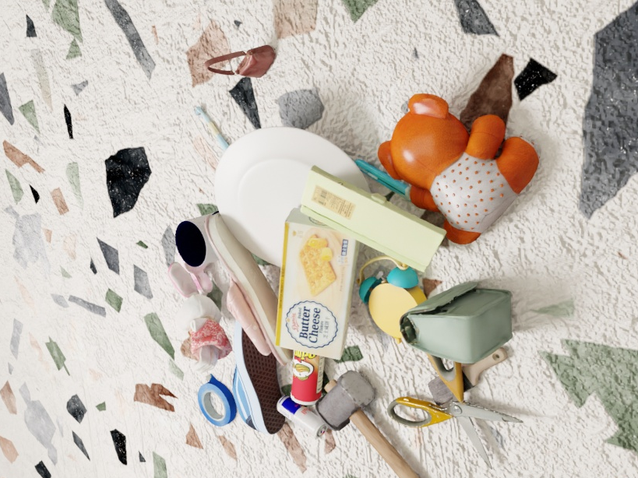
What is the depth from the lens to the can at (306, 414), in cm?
122.0
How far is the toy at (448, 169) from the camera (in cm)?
87.5
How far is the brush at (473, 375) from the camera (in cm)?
98.4
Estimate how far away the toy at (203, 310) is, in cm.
124.9
